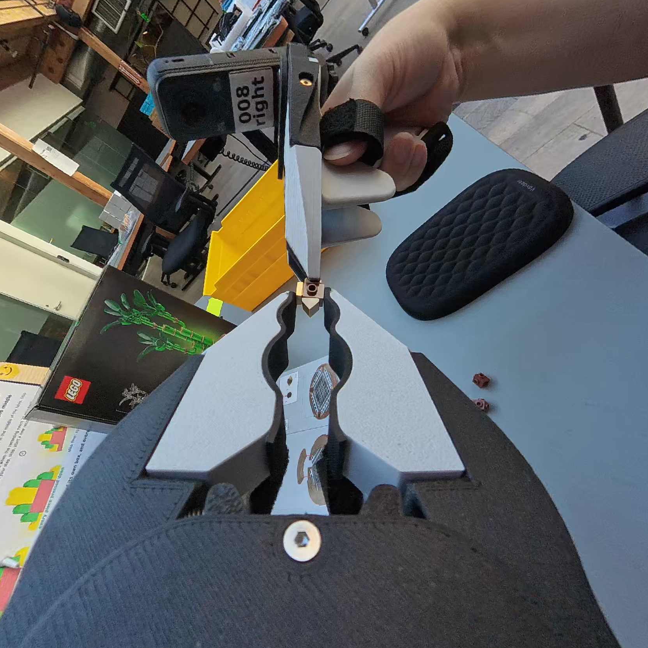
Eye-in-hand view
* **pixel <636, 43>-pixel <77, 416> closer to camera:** pixel <636, 43>
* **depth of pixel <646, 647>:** 0.179 m
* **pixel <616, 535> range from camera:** 0.203 m
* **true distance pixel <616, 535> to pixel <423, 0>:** 0.344 m
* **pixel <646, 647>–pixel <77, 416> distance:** 0.461 m
